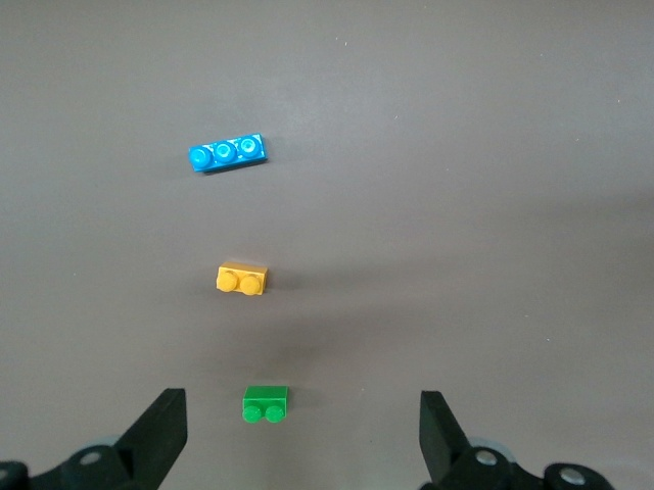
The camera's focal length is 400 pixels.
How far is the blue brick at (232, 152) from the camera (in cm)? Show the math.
Physical span ~ 9.6 cm
Endpoints: (190, 162), (264, 146)
Span in the image = sqrt((264 - 190)**2 + (162 - 146)**2) = 76 px
Depth = focal length * physical span / span in the image = 400 * 9.6 / 76 = 50.5 cm
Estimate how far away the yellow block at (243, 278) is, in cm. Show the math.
Physical span ~ 6.3 cm
Endpoints: (218, 275), (264, 281)
Span in the image = sqrt((264 - 218)**2 + (281 - 275)**2) = 46 px
Depth = focal length * physical span / span in the image = 400 * 6.3 / 46 = 54.8 cm
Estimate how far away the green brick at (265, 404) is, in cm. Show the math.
Physical span ~ 6.4 cm
Endpoints: (242, 404), (286, 404)
Span in the image = 286 - 242 = 44 px
Depth = focal length * physical span / span in the image = 400 * 6.4 / 44 = 58.2 cm
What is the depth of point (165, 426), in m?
0.130
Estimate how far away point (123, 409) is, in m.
0.606
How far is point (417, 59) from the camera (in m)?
0.541
